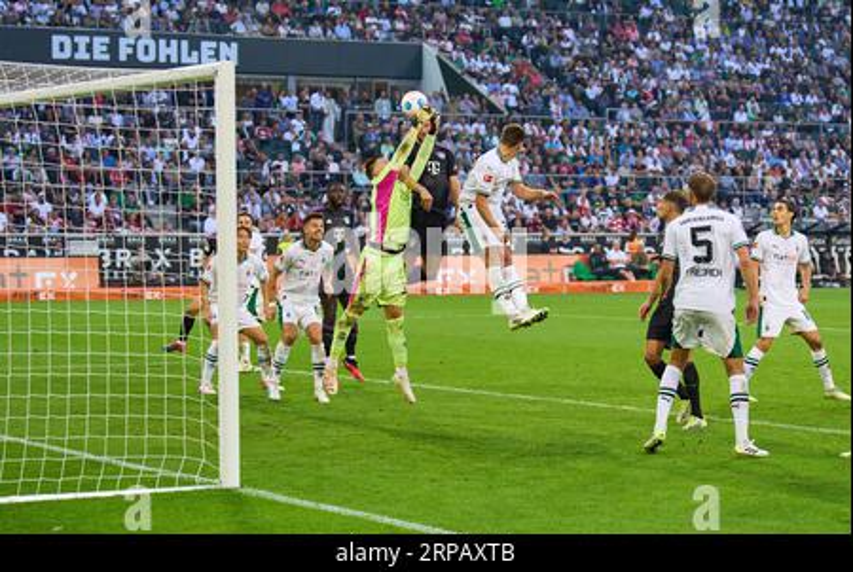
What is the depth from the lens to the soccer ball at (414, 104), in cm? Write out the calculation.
Opposite edges: (401, 109), (426, 96)
Physical span parallel to the image plane ≈ 26.9 cm
Apparent span = √((426 - 401)² + (109 - 96)²) = 28 px
Focal length ≈ 1460 px
Depth = focal length · physical span / apparent span = 1460 · 26.9 / 28 = 1402.6 cm
